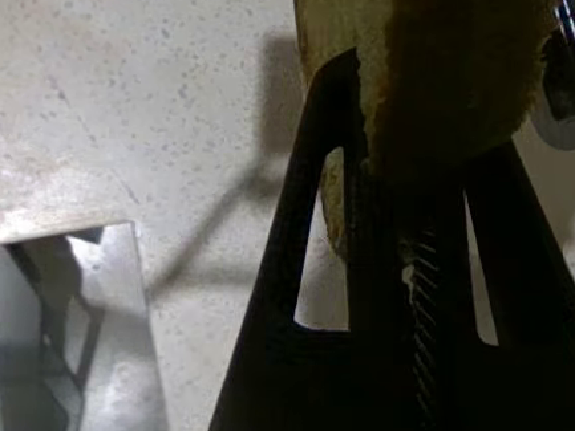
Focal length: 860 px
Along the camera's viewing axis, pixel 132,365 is 44.5cm out.
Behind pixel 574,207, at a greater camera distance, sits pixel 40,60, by 12.7cm.
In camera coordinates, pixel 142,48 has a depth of 42.5cm.
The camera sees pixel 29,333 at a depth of 44.2cm.
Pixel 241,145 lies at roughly 43.4cm from the camera.
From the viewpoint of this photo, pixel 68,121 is 42.2cm away.
